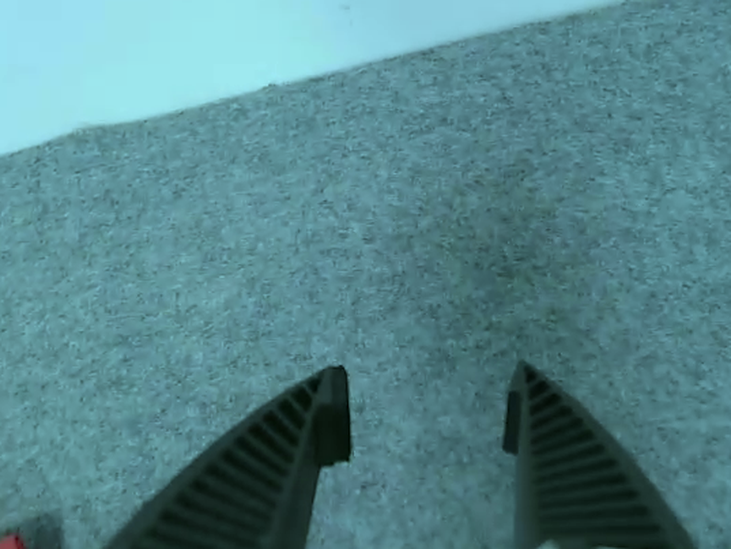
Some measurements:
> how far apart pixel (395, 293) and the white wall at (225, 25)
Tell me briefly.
Around 16 centimeters, point to point.
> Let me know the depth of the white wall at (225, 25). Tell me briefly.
The depth is 31 centimeters.
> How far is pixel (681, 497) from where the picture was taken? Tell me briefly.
The depth is 26 centimeters.
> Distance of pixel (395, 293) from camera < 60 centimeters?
yes
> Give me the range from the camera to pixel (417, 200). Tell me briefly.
It's roughly 32 centimeters from the lens.
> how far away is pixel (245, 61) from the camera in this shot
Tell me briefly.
Estimated at 33 centimeters.
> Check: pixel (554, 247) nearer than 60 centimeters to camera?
yes
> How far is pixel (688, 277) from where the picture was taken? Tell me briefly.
The depth is 29 centimeters.
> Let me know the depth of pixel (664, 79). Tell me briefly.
33 centimeters, roughly.
